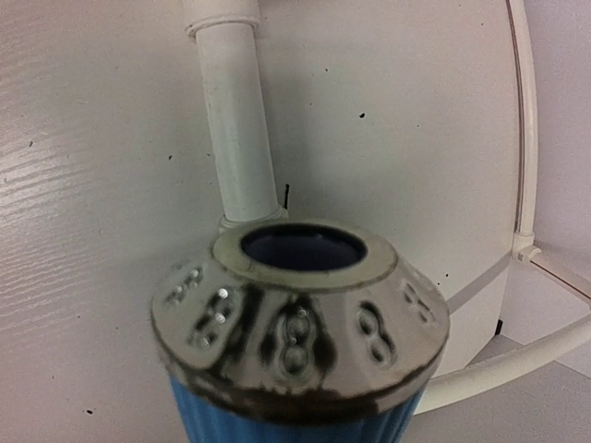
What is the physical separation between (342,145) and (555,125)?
1.250ft

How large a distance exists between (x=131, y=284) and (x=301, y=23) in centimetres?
16.6

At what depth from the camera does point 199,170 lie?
0.148 metres

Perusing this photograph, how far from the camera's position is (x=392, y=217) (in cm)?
22.6

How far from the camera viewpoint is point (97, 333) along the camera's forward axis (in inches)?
5.36

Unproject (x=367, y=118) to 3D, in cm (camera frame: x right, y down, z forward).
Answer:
(5.1, -6.7, 19.4)

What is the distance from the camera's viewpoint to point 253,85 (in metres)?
0.138

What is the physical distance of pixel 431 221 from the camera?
0.837 feet

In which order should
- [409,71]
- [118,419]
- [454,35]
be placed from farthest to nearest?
1. [454,35]
2. [409,71]
3. [118,419]

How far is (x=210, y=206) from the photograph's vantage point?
0.154 m

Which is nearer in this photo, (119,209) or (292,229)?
(119,209)

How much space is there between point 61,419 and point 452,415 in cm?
47.0

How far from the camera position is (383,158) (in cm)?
20.9

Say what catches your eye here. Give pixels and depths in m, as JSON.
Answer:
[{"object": "pipe stub", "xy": [238, 138], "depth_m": 0.141}]

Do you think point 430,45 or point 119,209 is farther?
point 430,45

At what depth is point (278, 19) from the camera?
14.8cm

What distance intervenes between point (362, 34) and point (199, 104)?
118 millimetres

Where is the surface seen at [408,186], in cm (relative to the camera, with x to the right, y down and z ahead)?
(9.1, -2.7, 22.9)
